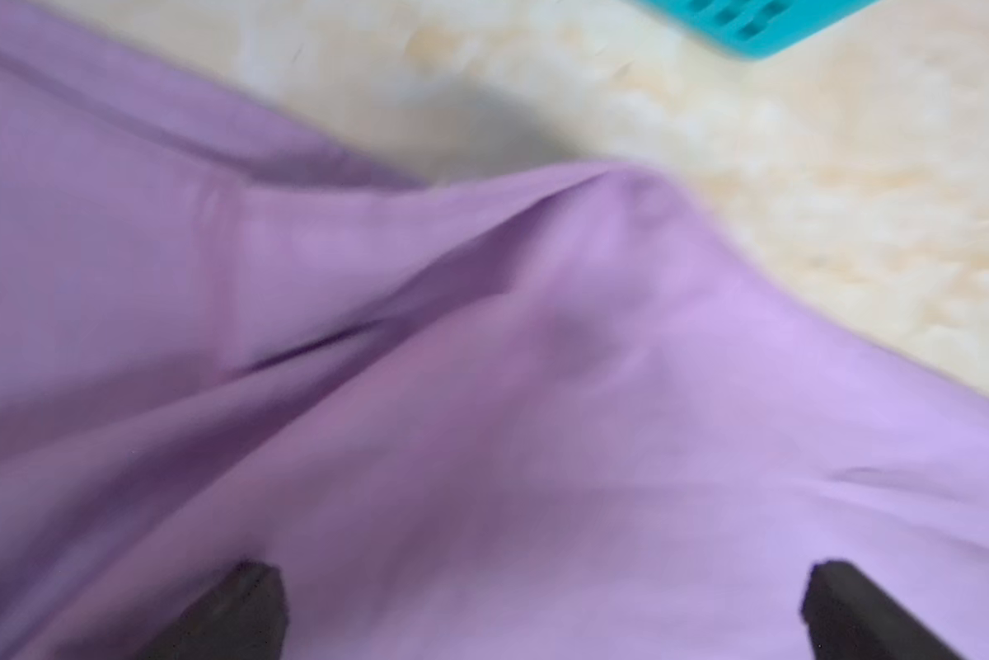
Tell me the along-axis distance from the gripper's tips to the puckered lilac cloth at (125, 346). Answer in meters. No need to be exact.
0.05 m
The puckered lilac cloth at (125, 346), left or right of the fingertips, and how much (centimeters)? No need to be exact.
Left: 9 cm
